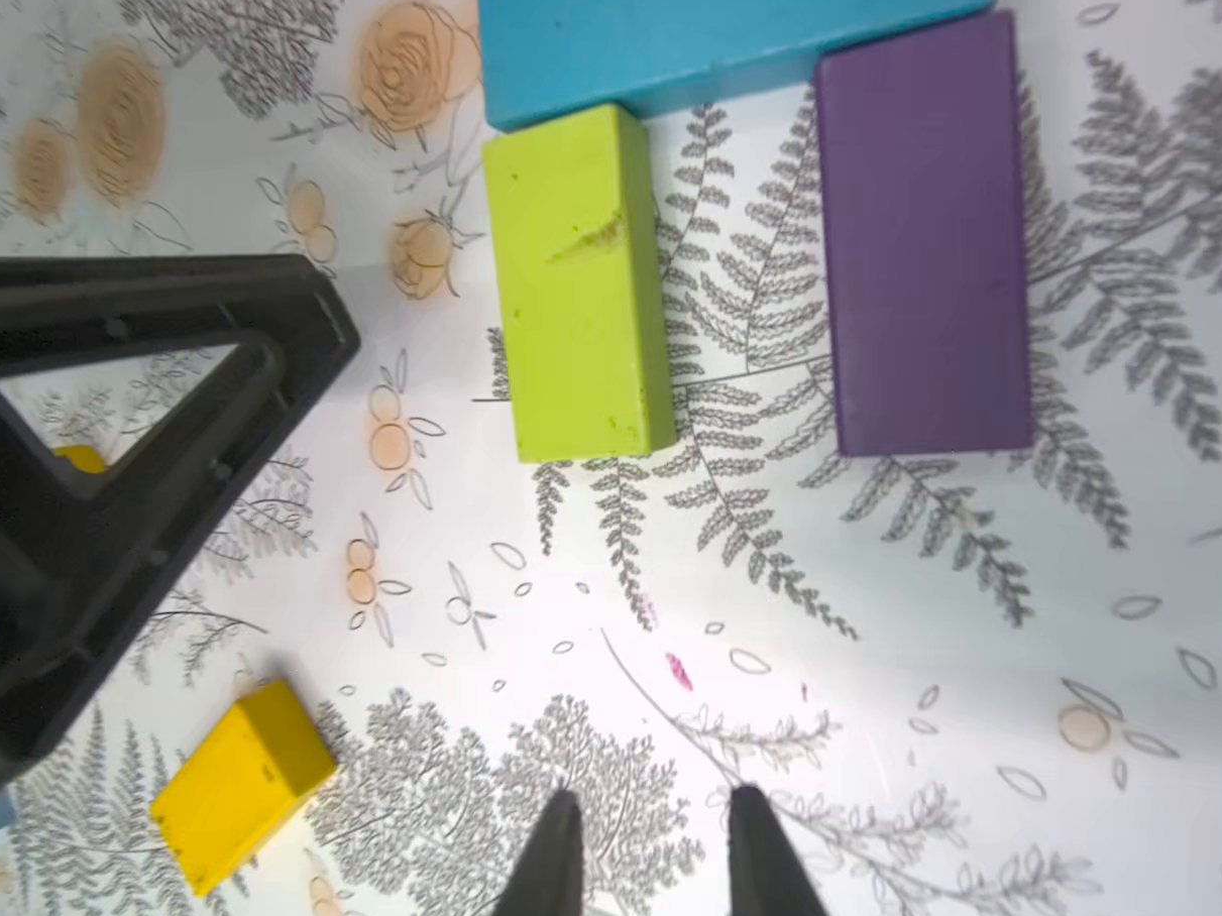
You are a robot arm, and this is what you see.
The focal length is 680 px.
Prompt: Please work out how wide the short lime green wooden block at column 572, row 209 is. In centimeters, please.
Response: about 3.0 cm

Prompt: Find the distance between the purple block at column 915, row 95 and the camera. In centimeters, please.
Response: about 9.9 cm

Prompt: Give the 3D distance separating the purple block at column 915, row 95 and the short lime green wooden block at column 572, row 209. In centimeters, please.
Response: about 5.8 cm

